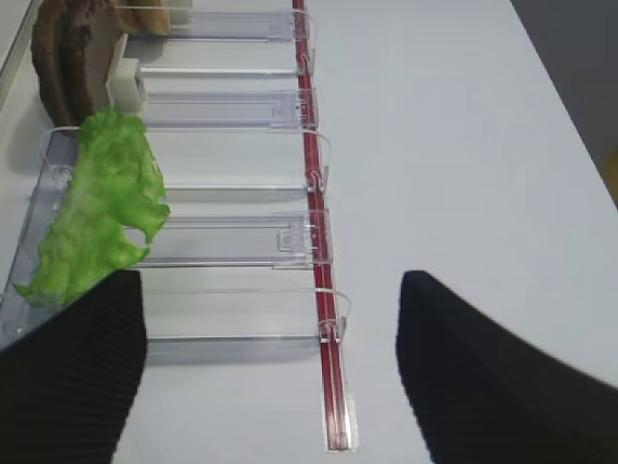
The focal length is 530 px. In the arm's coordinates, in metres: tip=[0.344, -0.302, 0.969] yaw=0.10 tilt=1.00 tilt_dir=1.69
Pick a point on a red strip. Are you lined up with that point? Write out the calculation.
Red strip: at (321, 270)
Going straight down, the gripper lands at: (278, 443)
Gap right in the image: about 0.027 m
Gap up in the image: about 0.095 m
Image right, in the arm's axes = (cos(yaw), sin(yaw)) = (cos(0.10), sin(0.10)) = (0.995, 0.100)
Image up, in the arm's axes = (-sin(yaw), cos(yaw)) = (-0.100, 0.995)
Move = gap right * image right + gap up * image up = 0.027 * (0.995, 0.100) + 0.095 * (-0.100, 0.995) = (0.017, 0.097) m
Target = tip + move = (0.344, -0.302) + (0.017, 0.097) = (0.361, -0.205) m
Distance to move = sqrt(0.017^2 + 0.097^2) = 0.098 m
Lined up (within 0.02 m)? 0.098 >= 0.02, so no
